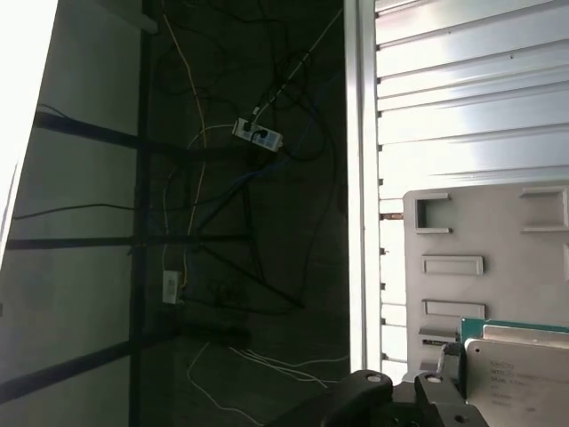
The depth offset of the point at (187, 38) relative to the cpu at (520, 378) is 1.33m.
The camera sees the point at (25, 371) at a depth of 1.19m.
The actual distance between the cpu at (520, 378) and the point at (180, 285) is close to 1.40m.
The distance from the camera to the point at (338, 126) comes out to 1.19m.
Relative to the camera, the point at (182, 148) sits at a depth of 1.45m.
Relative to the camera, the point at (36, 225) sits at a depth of 1.24m.
